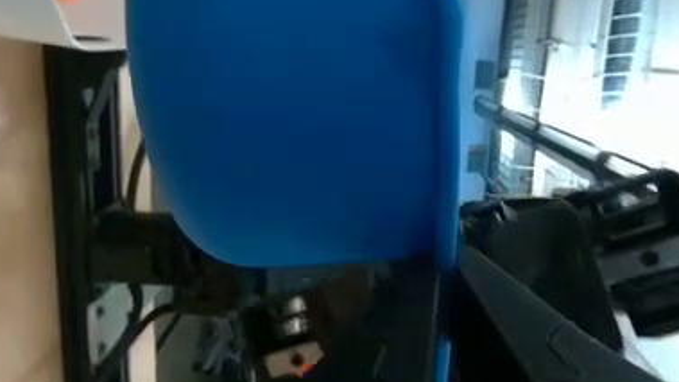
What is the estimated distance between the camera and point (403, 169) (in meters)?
0.093

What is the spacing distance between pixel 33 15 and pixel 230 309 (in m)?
0.243

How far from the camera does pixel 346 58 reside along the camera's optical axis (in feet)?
0.289

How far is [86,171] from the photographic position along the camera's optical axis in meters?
0.411

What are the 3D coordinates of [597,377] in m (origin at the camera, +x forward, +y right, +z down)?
(0.059, 0.027, 0.019)

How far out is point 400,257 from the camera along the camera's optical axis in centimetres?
10.2

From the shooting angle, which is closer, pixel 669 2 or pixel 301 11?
pixel 301 11

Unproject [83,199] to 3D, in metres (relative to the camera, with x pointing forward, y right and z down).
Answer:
(0.414, -0.177, 0.006)

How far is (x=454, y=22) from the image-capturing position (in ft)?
0.276

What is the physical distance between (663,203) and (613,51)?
4742mm

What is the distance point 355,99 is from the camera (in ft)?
0.294

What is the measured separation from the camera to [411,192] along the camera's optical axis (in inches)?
3.76

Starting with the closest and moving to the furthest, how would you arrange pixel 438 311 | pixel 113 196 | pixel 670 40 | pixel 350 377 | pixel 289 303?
pixel 350 377 < pixel 438 311 < pixel 289 303 < pixel 113 196 < pixel 670 40

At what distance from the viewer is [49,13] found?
252 mm

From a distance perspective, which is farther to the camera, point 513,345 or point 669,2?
point 669,2

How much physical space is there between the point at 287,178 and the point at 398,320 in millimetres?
33

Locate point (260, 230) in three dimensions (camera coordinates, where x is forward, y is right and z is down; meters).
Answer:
(0.103, -0.014, 0.007)

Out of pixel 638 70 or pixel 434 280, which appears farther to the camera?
pixel 638 70

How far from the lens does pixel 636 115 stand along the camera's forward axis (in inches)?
163.53

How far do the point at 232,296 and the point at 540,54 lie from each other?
4723mm

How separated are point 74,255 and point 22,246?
0.139ft

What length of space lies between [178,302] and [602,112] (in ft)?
15.298

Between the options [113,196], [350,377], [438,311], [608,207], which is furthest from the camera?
[113,196]
